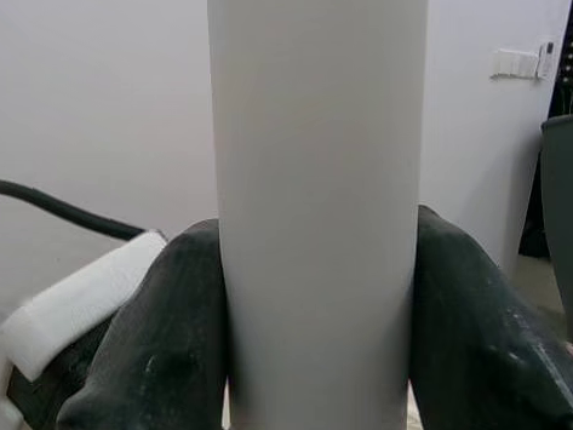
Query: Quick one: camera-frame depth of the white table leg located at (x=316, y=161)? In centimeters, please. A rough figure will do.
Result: The white table leg located at (x=316, y=161) sits about 7 cm away.
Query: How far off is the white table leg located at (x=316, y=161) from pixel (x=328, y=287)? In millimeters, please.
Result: I'd say 19 mm.
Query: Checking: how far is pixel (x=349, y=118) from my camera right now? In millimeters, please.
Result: Somewhere near 67 mm.
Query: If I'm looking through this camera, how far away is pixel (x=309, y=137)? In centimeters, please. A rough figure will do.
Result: Estimated at 7 cm.
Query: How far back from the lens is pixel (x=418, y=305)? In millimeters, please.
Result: Approximately 76 mm.
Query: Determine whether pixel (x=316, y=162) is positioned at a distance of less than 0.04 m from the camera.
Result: no
